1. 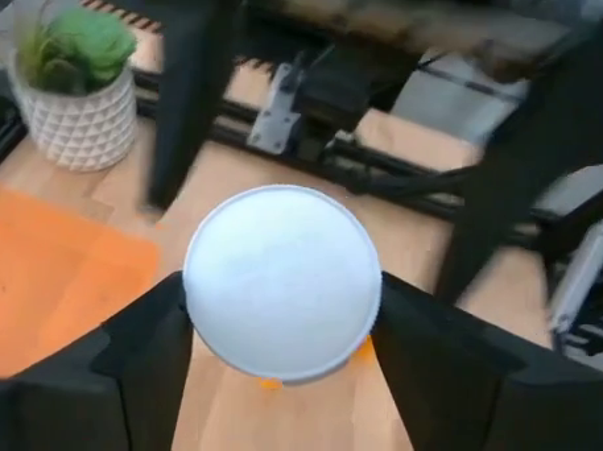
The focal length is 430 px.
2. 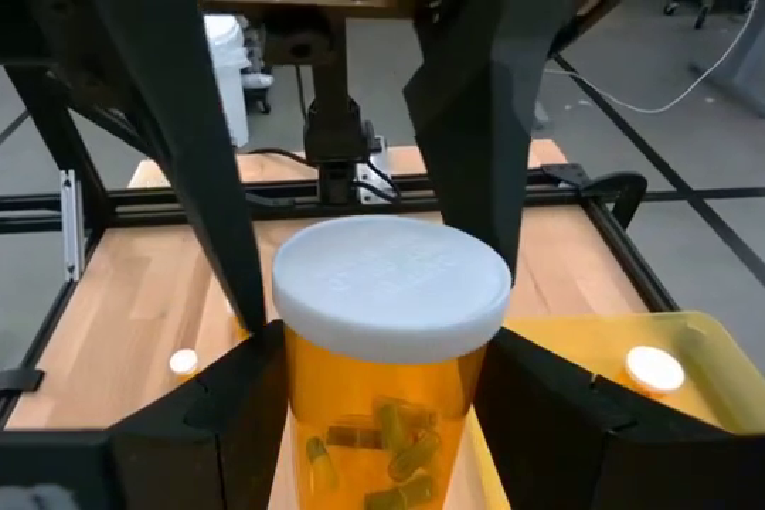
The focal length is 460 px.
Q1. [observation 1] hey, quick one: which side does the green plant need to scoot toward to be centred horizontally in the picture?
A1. right

